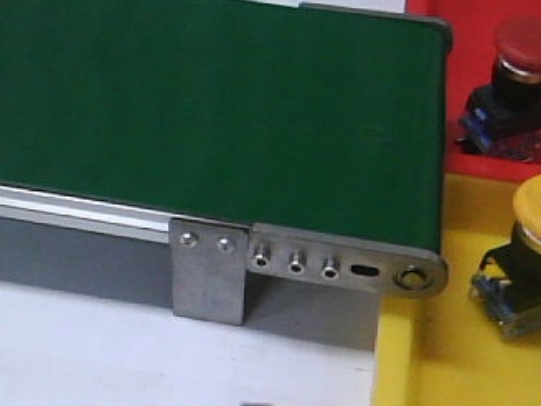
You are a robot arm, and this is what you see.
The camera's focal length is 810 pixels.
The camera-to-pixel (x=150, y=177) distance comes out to 340 millimetres.
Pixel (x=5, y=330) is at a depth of 367 millimetres.
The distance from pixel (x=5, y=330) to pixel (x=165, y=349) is 74 millimetres.
